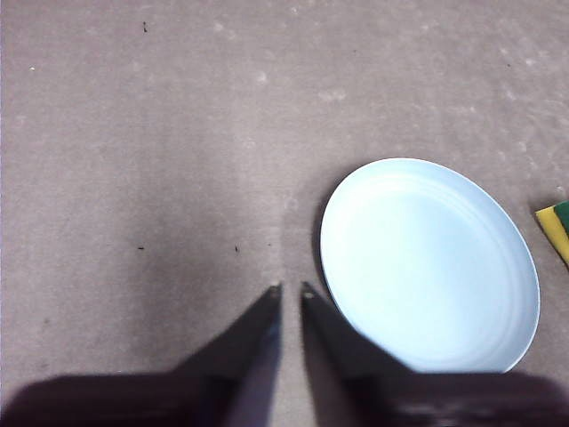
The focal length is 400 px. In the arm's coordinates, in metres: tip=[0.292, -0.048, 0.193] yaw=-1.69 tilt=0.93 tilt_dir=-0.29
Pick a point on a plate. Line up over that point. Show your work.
Plate: pixel (428, 262)
Going straight down, the gripper lands at: (235, 386)
Offset right in the image ~ 0.165 m
Offset up in the image ~ 0.107 m
Image right, in the arm's axes = (cos(yaw), sin(yaw)) = (cos(-1.69), sin(-1.69)) = (-0.119, -0.993)
Image up, in the arm's axes = (-sin(yaw), cos(yaw)) = (0.993, -0.119)
Move = offset right * image right + offset up * image up = 0.165 * (-0.119, -0.993) + 0.107 * (0.993, -0.119) = (0.087, -0.177) m
Target = tip + move = (0.292, -0.048) + (0.087, -0.177) = (0.379, -0.225) m
Length of the move = sqrt(0.087**2 + (-0.177)**2) = 0.197 m
Lined up to begin with (within 0.02 m)? 0.197 >= 0.02, so no
